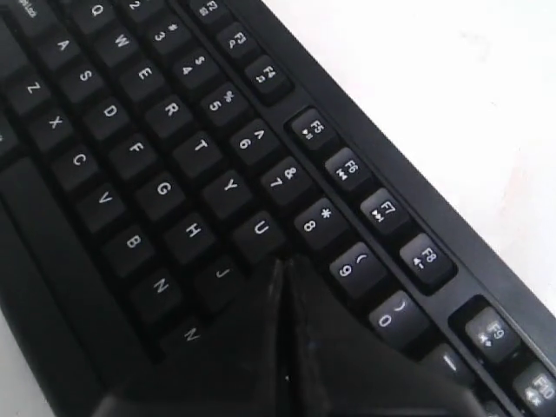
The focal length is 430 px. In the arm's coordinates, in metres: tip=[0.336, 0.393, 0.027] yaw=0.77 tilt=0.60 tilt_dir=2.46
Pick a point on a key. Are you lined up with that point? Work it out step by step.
Key: at (398, 321)
Going straight down, the gripper lands at: (285, 309)
Offset right in the image ≈ 0.034 m
Offset up in the image ≈ -0.002 m
Image right, in the arm's axes = (cos(yaw), sin(yaw)) = (cos(0.77), sin(0.77)) = (0.718, 0.696)
Image up, in the arm's axes = (-sin(yaw), cos(yaw)) = (-0.696, 0.718)
Move = offset right × image right + offset up × image up = 0.034 × (0.718, 0.696) + (-0.002) × (-0.696, 0.718) = (0.026, 0.022) m
New position = tip + move = (0.336, 0.393) + (0.026, 0.022) = (0.362, 0.415) m
Length of the move = √(0.026² + 0.022²) = 0.034 m
Lined up (within 0.02 m)? 0.034 ≥ 0.02, so no
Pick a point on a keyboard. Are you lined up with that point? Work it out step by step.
Keyboard: at (182, 148)
Going straight down, the gripper lands at: (285, 309)
Offset right in the image ≈ -0.038 m
Offset up in the image ≈ 0.055 m
Image right, in the arm's axes = (cos(yaw), sin(yaw)) = (cos(0.77), sin(0.77)) = (0.718, 0.696)
Image up, in the arm's axes = (-sin(yaw), cos(yaw)) = (-0.696, 0.718)
Move = offset right × image right + offset up × image up = -0.038 × (0.718, 0.696) + 0.055 × (-0.696, 0.718) = (-0.066, 0.013) m
New position = tip + move = (0.336, 0.393) + (-0.066, 0.013) = (0.270, 0.406) m
Length of the move = √((-0.066)² + 0.013²) = 0.067 m
Lined up (within 0.02 m)? 0.067 ≥ 0.02, so no
